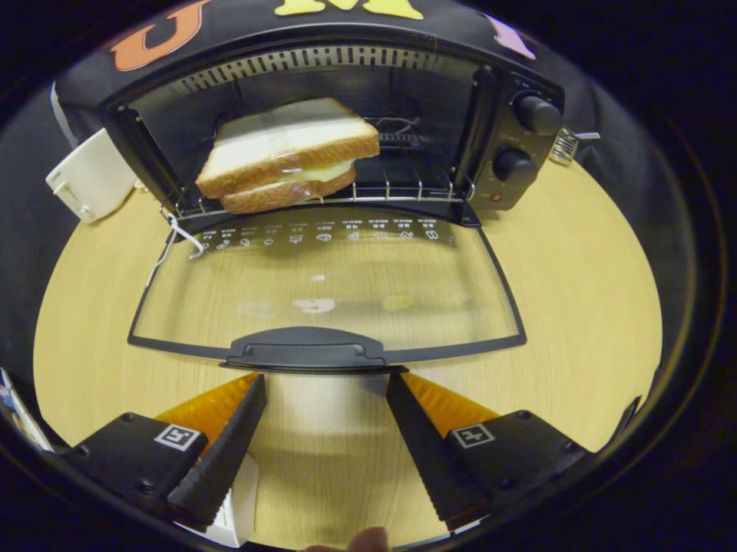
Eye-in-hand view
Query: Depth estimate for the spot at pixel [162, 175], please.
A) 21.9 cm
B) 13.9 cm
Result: B
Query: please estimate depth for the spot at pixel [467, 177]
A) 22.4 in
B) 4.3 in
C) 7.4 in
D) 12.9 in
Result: C
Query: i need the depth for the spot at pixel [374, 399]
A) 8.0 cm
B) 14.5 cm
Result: B
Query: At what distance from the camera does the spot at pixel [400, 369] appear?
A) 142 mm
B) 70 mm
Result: A
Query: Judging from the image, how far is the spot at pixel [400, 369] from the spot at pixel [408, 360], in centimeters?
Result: 1.2 cm.
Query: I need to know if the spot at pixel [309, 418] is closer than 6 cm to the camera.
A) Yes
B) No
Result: B
